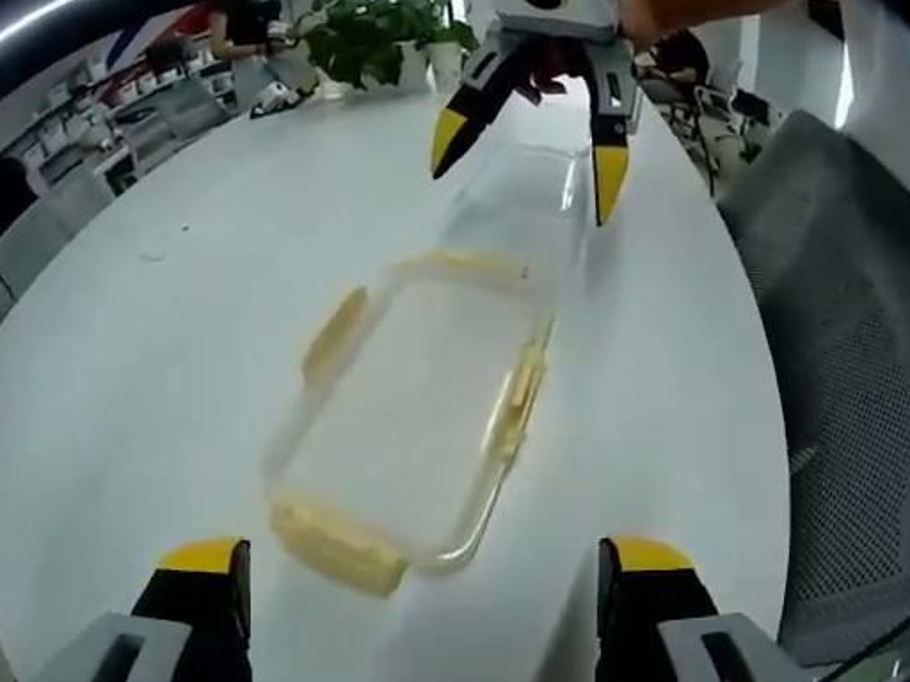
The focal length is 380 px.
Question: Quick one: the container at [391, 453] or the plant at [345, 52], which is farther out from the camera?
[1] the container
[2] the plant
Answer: [2] the plant

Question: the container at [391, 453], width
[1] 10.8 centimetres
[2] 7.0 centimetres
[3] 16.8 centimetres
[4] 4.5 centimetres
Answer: [1] 10.8 centimetres

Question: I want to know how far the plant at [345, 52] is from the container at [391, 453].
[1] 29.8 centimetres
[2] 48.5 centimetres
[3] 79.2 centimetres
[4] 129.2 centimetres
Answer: [3] 79.2 centimetres

